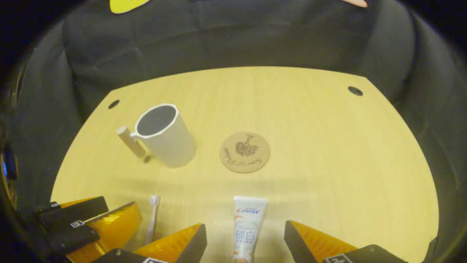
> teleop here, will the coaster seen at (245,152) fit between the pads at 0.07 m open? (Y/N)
N
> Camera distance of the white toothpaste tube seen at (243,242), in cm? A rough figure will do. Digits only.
18
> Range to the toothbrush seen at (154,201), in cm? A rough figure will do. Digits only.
24
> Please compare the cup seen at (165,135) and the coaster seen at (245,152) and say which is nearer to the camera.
cup
